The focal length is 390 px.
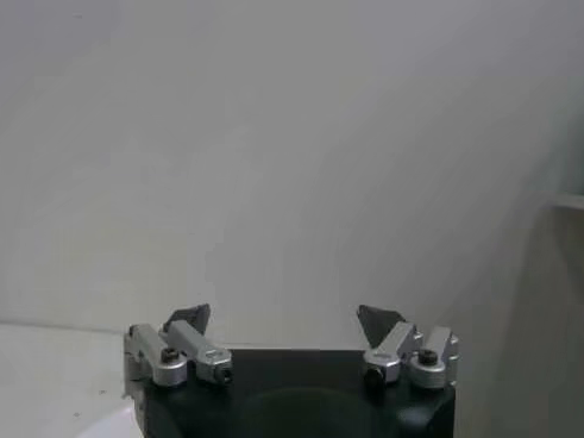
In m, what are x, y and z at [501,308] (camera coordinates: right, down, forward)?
(0.322, 0.139, 0.618)

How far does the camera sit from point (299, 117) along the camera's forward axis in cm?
55.5

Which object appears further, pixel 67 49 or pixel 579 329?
pixel 579 329

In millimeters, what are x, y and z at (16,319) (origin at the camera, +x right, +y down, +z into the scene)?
(-433, 158, 579)

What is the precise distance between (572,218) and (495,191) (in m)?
0.124

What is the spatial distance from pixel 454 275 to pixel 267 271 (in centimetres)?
28.5

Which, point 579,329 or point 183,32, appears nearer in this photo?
point 183,32

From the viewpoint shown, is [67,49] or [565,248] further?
[565,248]

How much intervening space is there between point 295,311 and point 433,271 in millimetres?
218

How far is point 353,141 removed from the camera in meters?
0.563

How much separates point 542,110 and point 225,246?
49.2 centimetres

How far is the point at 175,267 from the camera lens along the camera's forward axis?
1.932 ft

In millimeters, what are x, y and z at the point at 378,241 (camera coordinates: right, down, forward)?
(128, 33, 591)

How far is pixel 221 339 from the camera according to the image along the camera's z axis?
61.0 cm

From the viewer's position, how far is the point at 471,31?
544mm

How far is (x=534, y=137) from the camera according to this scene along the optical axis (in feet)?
1.873

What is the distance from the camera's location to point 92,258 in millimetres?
583

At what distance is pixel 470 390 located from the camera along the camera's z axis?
64.5 cm

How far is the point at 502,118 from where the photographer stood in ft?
1.853

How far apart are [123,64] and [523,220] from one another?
624mm

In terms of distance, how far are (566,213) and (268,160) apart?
1.461 feet
